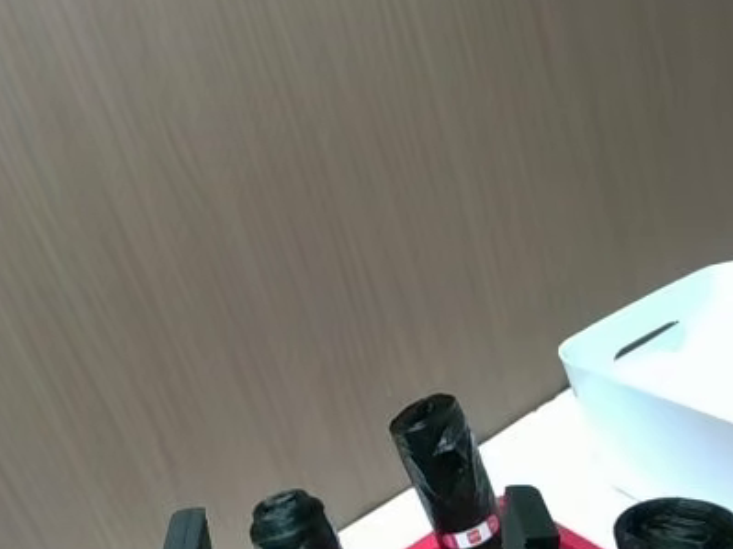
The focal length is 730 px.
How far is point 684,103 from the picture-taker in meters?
0.76

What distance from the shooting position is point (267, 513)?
1.213 ft

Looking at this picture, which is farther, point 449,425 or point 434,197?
point 434,197

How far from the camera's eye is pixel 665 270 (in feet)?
2.53

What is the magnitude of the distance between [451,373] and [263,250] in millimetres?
213

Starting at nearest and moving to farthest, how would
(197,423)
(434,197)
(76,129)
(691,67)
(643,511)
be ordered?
1. (643,511)
2. (76,129)
3. (197,423)
4. (434,197)
5. (691,67)

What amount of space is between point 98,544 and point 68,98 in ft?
1.04

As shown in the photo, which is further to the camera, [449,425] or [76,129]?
[76,129]

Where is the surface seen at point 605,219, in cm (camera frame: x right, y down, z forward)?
(23.3, -5.4, 72.3)

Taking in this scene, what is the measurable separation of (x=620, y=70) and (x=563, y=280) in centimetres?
20.9

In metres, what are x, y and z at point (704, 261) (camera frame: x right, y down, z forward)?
(0.364, -0.014, 0.800)

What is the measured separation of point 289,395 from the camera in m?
0.58

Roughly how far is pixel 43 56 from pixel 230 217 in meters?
0.17

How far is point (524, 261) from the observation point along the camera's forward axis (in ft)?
2.23

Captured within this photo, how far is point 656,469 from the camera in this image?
49.6 centimetres

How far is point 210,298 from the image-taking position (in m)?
0.54

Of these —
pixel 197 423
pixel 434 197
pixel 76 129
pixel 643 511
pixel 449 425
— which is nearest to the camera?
pixel 643 511

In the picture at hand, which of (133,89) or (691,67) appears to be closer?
(133,89)

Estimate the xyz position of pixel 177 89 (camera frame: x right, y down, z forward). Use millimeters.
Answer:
(-135, -132, 509)

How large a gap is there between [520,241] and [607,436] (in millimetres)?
210

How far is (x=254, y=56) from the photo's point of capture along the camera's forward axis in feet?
1.75

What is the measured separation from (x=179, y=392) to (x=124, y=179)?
161 millimetres

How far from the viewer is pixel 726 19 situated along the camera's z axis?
0.78 m
